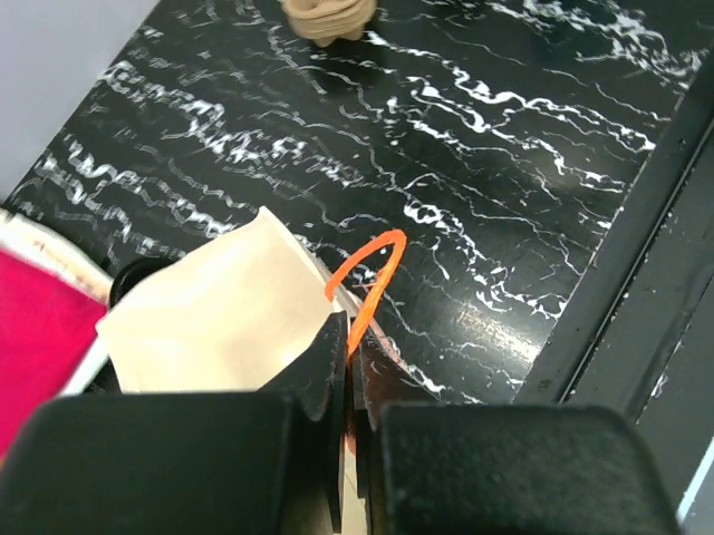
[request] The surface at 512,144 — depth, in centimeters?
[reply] The camera is 50.0cm from the surface at 512,144.
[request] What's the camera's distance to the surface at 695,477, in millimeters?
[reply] Roughly 391mm.
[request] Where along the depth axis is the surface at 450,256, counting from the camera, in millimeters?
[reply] It's about 481mm away.
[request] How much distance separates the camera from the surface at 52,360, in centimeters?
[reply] The depth is 47.8cm.
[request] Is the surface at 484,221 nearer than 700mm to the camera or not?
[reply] Yes.
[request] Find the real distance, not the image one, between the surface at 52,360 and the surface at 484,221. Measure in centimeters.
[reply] The distance is about 50.5cm.
